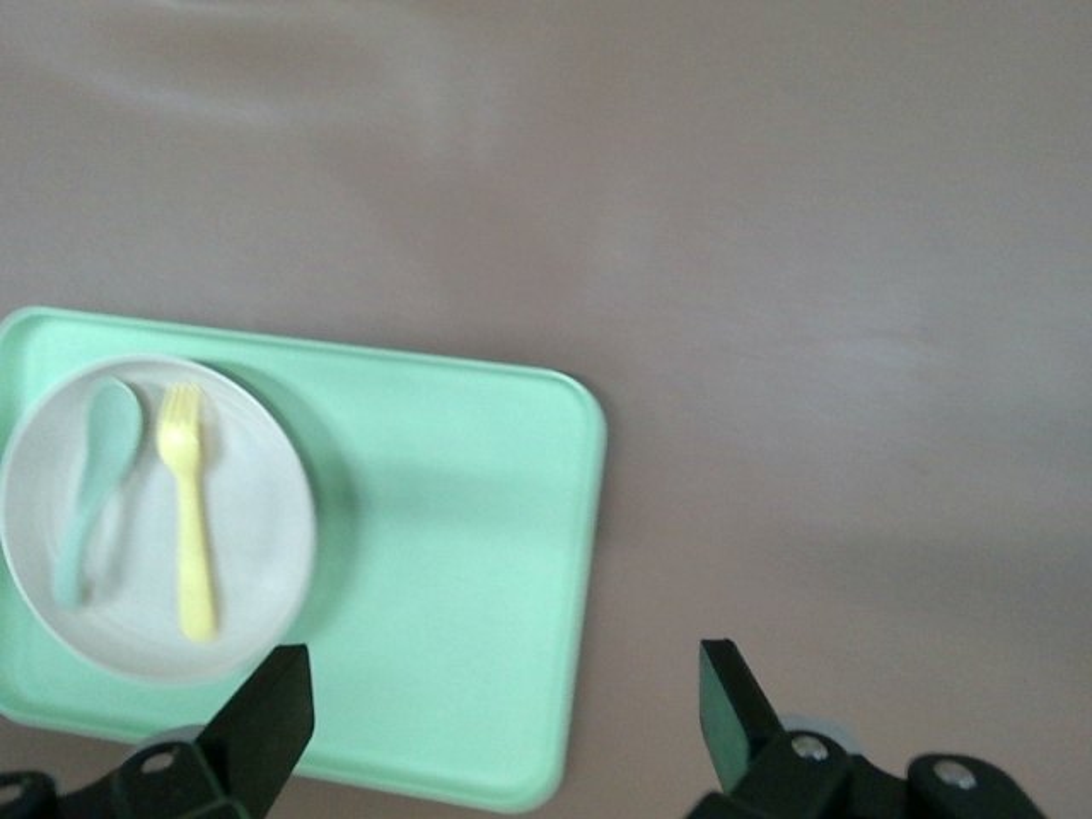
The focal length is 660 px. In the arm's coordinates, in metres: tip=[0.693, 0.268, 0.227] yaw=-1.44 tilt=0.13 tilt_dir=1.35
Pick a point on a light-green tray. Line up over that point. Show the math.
Light-green tray: at (453, 468)
Where the gripper would land: (575, 487)
Error right in the image ≈ -0.072 m
Error up in the image ≈ 0.012 m
Image right, in the arm's axes = (cos(yaw), sin(yaw)) = (cos(-1.44), sin(-1.44)) = (0.130, -0.991)
Image up, in the arm's axes = (-sin(yaw), cos(yaw)) = (0.991, 0.130)
Move = error right · image right + error up · image up = -0.072 · (0.130, -0.991) + 0.012 · (0.991, 0.130) = (0.003, 0.073) m
New position = tip + move = (0.693, 0.268) + (0.003, 0.073) = (0.696, 0.341) m
Length of the move = √(0.003² + 0.073²) = 0.073 m
Lined up to begin with (within 0.02 m)? 0.073 ≥ 0.02, so no
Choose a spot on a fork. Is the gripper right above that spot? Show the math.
Fork: at (180, 413)
Where the gripper would land: (575, 487)
Error right in the image ≈ -0.237 m
Error up in the image ≈ 0.046 m
Image right, in the arm's axes = (cos(yaw), sin(yaw)) = (cos(-1.44), sin(-1.44)) = (0.130, -0.991)
Image up, in the arm's axes = (-sin(yaw), cos(yaw)) = (0.991, 0.130)
Move = error right · image right + error up · image up = -0.237 · (0.130, -0.991) + 0.046 · (0.991, 0.130) = (0.015, 0.241) m
New position = tip + move = (0.693, 0.268) + (0.015, 0.241) = (0.708, 0.509) m
Length of the move = √(0.015² + 0.241²) = 0.241 m
Lined up (within 0.02 m)? 0.241 ≥ 0.02, so no
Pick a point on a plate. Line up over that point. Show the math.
Plate: at (260, 511)
Where the gripper would land: (575, 487)
Error right in the image ≈ -0.193 m
Error up in the image ≈ -0.015 m
Image right, in the arm's axes = (cos(yaw), sin(yaw)) = (cos(-1.44), sin(-1.44)) = (0.130, -0.991)
Image up, in the arm's axes = (-sin(yaw), cos(yaw)) = (0.991, 0.130)
Move = error right · image right + error up · image up = -0.193 · (0.130, -0.991) + (-0.015) · (0.991, 0.130) = (-0.040, 0.189) m
New position = tip + move = (0.693, 0.268) + (-0.040, 0.189) = (0.653, 0.457) m
Length of the move = √((-0.040)² + 0.189²) = 0.193 m
Lined up to begin with (within 0.02 m)? 0.193 ≥ 0.02, so no
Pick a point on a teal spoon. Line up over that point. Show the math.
Teal spoon: at (115, 418)
Where the gripper would land: (575, 487)
Error right in the image ≈ -0.276 m
Error up in the image ≈ 0.043 m
Image right, in the arm's axes = (cos(yaw), sin(yaw)) = (cos(-1.44), sin(-1.44)) = (0.130, -0.991)
Image up, in the arm's axes = (-sin(yaw), cos(yaw)) = (0.991, 0.130)
Move = error right · image right + error up · image up = -0.276 · (0.130, -0.991) + 0.043 · (0.991, 0.130) = (0.007, 0.279) m
New position = tip + move = (0.693, 0.268) + (0.007, 0.279) = (0.700, 0.547) m
Length of the move = √(0.007² + 0.279²) = 0.279 m
Lined up to begin with (within 0.02 m)? 0.279 ≥ 0.02, so no
